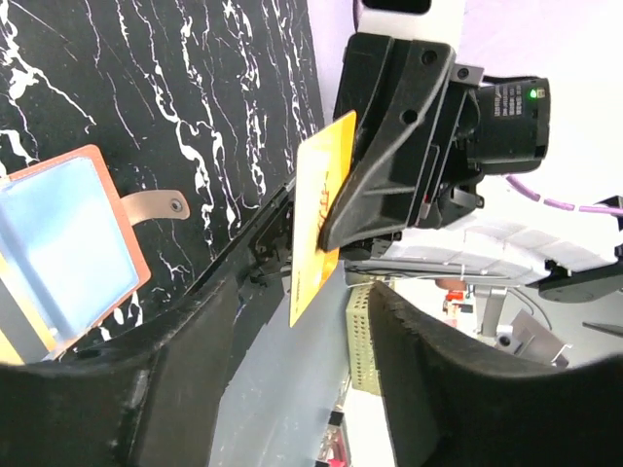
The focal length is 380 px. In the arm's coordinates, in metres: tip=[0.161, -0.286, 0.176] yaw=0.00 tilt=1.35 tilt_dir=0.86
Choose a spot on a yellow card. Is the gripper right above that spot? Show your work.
Yellow card: at (323, 158)
Going straight down, the gripper lands at: (28, 267)
Offset right in the image ≈ 0.001 m
Offset up in the image ≈ 0.049 m
Image right, in the arm's axes = (cos(yaw), sin(yaw)) = (cos(0.00), sin(0.00)) = (1.000, 0.000)
Image up, in the arm's axes = (-sin(yaw), cos(yaw)) = (0.000, 1.000)
Move = offset right * image right + offset up * image up = 0.001 * (1.000, 0.000) + 0.049 * (0.000, 1.000) = (0.001, 0.049) m
New position = tip + move = (0.161, -0.286) + (0.001, 0.049) = (0.162, -0.237) m
Distance to move = sqrt(0.001^2 + 0.049^2) = 0.049 m
Lined up (within 0.02 m)? 0.049 >= 0.02, so no
